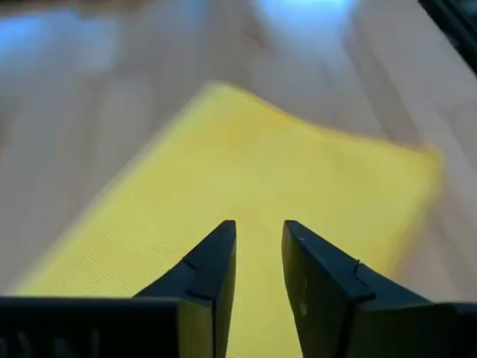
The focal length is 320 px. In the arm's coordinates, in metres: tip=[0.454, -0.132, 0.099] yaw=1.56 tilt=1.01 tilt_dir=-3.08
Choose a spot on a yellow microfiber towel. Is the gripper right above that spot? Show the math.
Yellow microfiber towel: pixel (240, 163)
Going straight down, the gripper lands at: (265, 318)
Gap right in the picture: about -0.012 m
Gap up in the picture: about 0.114 m
Picture right, in the arm's axes = (cos(yaw), sin(yaw)) = (cos(1.56), sin(1.56)) = (0.011, 1.000)
Picture up, in the arm's axes = (-sin(yaw), cos(yaw)) = (-1.000, 0.011)
Move = gap right * picture right + gap up * picture up = -0.012 * (0.011, 1.000) + 0.114 * (-1.000, 0.011) = (-0.114, -0.011) m
New position = tip + move = (0.454, -0.132) + (-0.114, -0.011) = (0.340, -0.143) m
Length of the move = sqrt((-0.114)^2 + (-0.011)^2) = 0.115 m
Lined up (within 0.02 m)? 0.115 >= 0.02, so no
